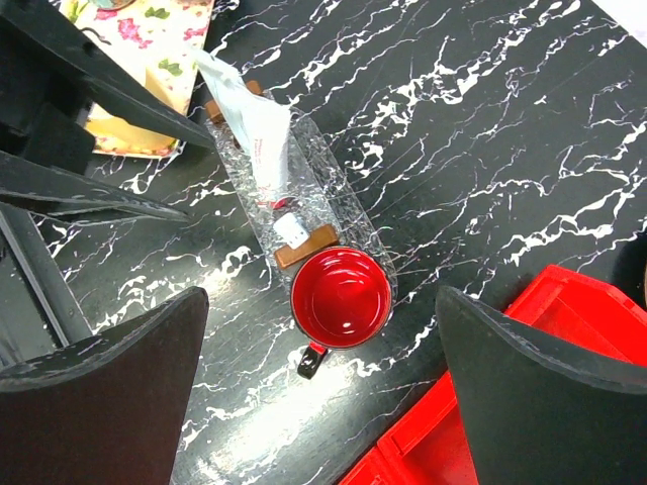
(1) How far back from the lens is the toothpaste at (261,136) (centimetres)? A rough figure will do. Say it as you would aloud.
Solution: thirty-one centimetres
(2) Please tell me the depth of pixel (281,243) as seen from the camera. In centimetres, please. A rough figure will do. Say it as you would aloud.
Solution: thirty-seven centimetres
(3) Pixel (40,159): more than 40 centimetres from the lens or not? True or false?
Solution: false
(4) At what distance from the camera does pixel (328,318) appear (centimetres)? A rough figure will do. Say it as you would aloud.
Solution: thirty-eight centimetres
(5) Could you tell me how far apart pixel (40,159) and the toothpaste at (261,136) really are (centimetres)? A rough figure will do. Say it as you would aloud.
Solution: fifteen centimetres
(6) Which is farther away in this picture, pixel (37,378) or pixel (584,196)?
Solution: pixel (584,196)
